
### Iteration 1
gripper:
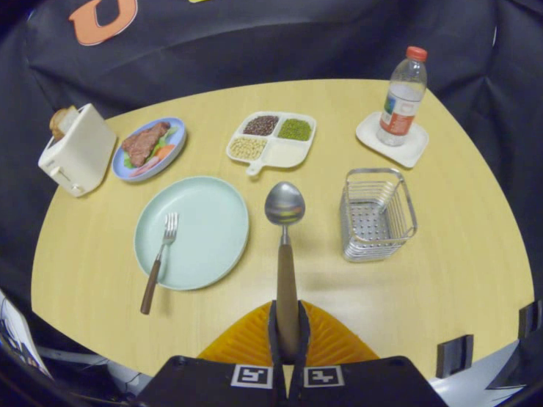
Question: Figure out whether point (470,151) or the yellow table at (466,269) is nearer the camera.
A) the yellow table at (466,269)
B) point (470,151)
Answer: A

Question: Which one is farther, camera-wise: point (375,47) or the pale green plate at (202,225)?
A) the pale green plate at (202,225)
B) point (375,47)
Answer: B

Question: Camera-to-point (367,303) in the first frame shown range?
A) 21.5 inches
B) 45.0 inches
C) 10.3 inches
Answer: C

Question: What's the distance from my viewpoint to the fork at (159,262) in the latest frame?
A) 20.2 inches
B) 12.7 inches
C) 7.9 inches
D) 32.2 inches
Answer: B


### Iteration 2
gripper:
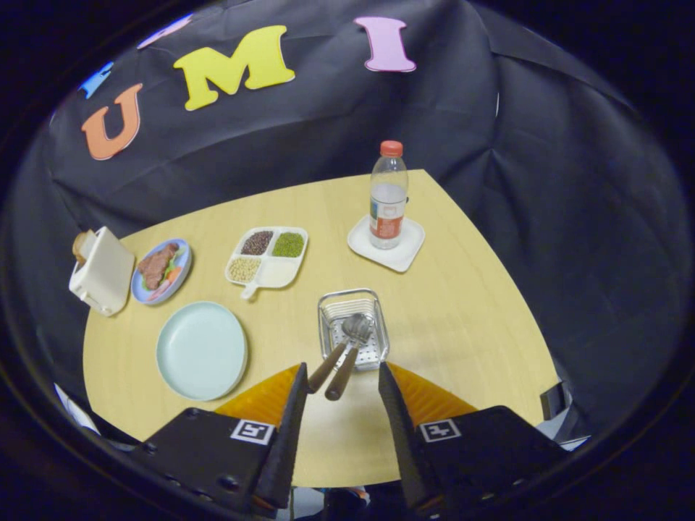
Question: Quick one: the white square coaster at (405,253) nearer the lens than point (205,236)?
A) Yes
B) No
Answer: A

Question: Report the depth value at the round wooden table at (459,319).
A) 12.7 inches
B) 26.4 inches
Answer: A

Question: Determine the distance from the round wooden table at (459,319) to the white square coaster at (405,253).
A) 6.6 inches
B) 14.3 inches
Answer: A

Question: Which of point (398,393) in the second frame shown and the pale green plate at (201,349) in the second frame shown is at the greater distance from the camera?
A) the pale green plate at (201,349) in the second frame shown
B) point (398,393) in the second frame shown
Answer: A

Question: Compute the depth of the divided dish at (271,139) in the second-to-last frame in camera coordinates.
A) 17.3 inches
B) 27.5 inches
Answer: A

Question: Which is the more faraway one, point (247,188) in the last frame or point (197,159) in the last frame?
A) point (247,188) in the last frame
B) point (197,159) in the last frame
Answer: A

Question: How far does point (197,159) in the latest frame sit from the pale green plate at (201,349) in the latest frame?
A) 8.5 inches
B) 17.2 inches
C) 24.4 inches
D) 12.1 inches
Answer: C

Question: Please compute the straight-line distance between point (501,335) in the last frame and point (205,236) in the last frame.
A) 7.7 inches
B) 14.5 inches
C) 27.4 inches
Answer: C

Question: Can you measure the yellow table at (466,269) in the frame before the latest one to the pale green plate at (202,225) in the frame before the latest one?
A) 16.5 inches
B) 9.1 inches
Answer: A

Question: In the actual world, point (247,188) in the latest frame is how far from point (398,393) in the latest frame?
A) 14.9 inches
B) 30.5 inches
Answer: B

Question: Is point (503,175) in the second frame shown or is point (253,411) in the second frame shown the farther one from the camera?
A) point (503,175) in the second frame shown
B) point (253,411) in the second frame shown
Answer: A

